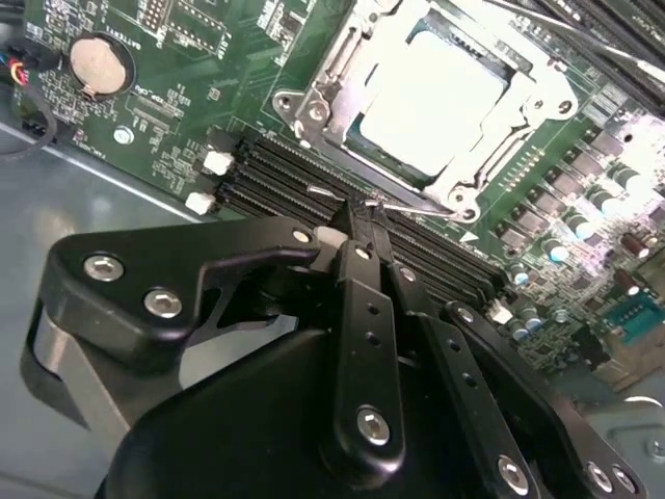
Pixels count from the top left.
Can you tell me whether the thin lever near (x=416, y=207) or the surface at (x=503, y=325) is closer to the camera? The thin lever near (x=416, y=207).
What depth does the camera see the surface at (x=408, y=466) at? ~0.066 meters.
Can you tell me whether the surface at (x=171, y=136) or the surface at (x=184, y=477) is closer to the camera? The surface at (x=184, y=477).
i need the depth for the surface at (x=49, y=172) ~0.161 meters.
